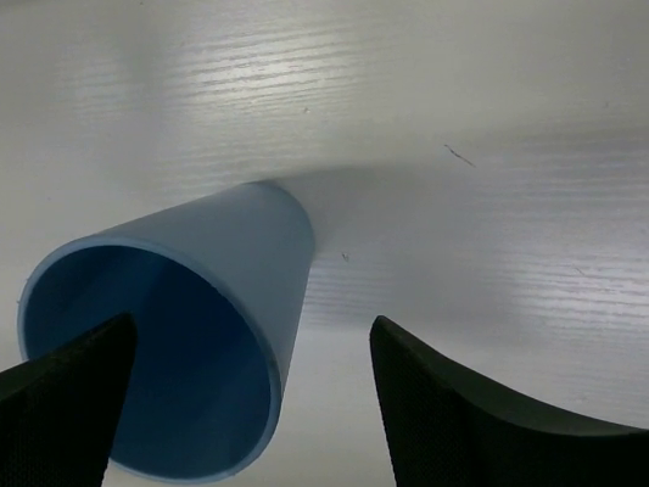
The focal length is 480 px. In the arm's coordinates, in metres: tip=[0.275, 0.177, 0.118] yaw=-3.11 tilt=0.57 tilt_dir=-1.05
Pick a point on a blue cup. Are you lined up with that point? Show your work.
Blue cup: pixel (208, 273)
Going straight down, the gripper lands at: (299, 257)
Error right in the picture ≈ -0.003 m
Error up in the picture ≈ 0.025 m, ignoring height (the point only appears below the landing spot because of the viewpoint)
Picture right, in the arm's axes = (cos(yaw), sin(yaw)) = (cos(-3.11), sin(-3.11)) = (-1.000, -0.032)
Picture up, in the arm's axes = (-sin(yaw), cos(yaw)) = (0.032, -1.000)
Move = error right * picture right + error up * picture up = -0.003 * (-1.000, -0.032) + 0.025 * (0.032, -1.000) = (0.004, -0.025) m
Goal = tip + move = (0.275, 0.177) + (0.004, -0.025) = (0.279, 0.152) m
Length of the move = sqrt(0.004^2 + (-0.025)^2) = 0.025 m
Lined up (within 0.02 m)? 0.025 >= 0.02, so no
